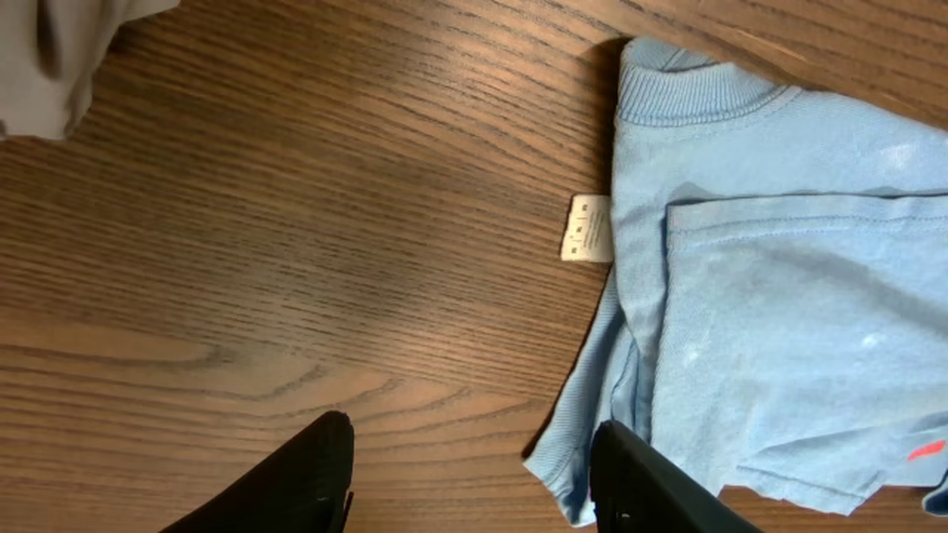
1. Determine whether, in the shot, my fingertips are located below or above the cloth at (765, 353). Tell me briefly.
In the shot, the fingertips are below the cloth at (765, 353).
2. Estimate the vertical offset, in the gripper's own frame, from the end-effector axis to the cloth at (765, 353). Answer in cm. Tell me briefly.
It's 4.5 cm down in the gripper's frame.
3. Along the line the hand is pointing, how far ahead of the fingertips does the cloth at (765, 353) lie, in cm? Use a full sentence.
The approach depth from the fingertips to the cloth at (765, 353) is about 9.0 cm.
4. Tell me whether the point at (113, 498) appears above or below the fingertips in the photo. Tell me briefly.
In the photo, the point at (113, 498) is below the fingertips.
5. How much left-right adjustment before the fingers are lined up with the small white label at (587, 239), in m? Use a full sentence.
Seen from the wrist camera, the small white label at (587, 239) is offset from the fingertips by 0.043 m to the right.
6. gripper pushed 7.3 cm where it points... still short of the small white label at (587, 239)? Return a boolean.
true
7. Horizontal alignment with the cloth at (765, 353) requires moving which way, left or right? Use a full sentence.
To center on the cloth at (765, 353), the arm must translate right.
